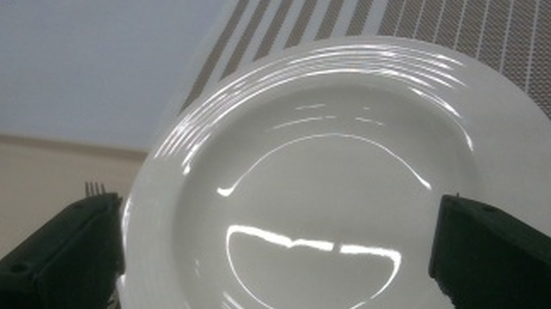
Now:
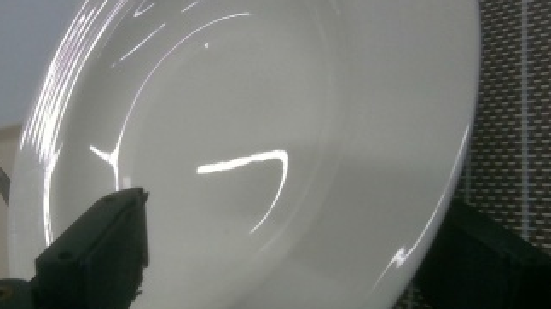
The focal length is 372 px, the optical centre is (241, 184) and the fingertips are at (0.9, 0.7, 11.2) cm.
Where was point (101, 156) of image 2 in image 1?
[219, 194]
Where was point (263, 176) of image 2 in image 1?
[375, 268]
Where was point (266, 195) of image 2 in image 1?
[370, 286]
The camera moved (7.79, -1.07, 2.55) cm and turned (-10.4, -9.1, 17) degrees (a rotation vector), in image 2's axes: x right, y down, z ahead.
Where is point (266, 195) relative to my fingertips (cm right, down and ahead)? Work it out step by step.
In image 1: (370, 286)
Lens distortion: small
With the camera's turn undone = (370, 286) rotated by (10.4, 9.1, -17) degrees = (452, 169)
Disparity in x = 452 - 266 = 186 px
Pixels from centre = 452 - 241 = 211 px
Depth = (focal length * move right - pixels from centre * move ahead) / disparity = (372 * 7.79 - 211 * 2.55) / 186 = (2897.88 - 538.05) / 186 = 2359.83 / 186 = 12.7 cm
Right of the camera = (x - centre x) * depth / focal length = (266 - 241) * 12.7 / 372 = 0.9 cm
Down from the camera = (y - centre y) * depth / focal length = (195 - 184) * 12.7 / 372 = 0.4 cm
Offset = (right, down, depth) - fingertips = (0.9, 0.4, 12.7) - (0.9, 0.7, 11.2) = (0.0, -0.3, 1.5) cm
Between the fingers? maybe
